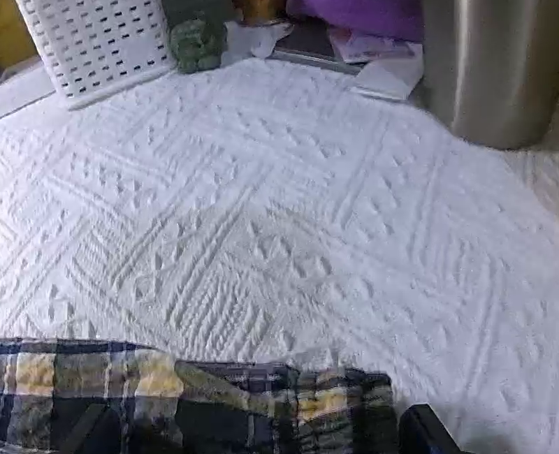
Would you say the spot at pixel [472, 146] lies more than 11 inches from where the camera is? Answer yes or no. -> no
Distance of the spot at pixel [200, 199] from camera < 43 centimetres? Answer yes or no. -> yes
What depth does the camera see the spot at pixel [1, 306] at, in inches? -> about 6.5 inches
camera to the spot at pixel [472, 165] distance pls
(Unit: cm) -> about 18.9 centimetres
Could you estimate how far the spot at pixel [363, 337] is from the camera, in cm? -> about 13.5 centimetres
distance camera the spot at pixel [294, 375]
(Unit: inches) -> about 4.2 inches
